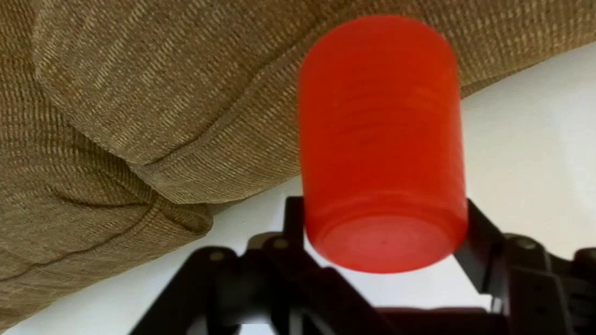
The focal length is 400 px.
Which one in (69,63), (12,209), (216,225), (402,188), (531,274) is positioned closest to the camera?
(531,274)

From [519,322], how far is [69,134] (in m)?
0.310

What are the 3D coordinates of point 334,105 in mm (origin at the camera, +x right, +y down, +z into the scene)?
(13, -22, 140)

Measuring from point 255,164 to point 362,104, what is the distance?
165mm

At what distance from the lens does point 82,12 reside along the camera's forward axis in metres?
0.222

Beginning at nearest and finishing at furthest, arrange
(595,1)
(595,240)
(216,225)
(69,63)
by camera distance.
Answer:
(595,1)
(69,63)
(595,240)
(216,225)

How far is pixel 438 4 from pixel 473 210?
107 millimetres

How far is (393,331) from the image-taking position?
77 mm

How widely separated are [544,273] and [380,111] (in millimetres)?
66

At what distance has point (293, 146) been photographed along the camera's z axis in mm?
281

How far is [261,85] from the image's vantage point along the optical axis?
0.233 m

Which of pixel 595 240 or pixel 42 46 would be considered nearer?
pixel 42 46

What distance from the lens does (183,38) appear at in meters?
0.218

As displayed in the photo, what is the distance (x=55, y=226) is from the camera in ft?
1.113

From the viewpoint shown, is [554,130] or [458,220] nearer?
[458,220]

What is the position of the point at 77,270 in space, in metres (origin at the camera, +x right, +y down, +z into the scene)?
(-0.228, 0.107, 0.413)

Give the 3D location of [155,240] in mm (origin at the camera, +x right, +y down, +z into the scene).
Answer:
(-132, 68, 370)

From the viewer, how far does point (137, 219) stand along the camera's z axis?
0.346 metres

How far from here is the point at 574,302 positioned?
113 millimetres

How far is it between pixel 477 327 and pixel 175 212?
31.4cm

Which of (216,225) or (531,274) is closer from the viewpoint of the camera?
(531,274)

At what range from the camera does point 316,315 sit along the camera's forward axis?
0.283ft

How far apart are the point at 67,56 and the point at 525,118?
334 mm
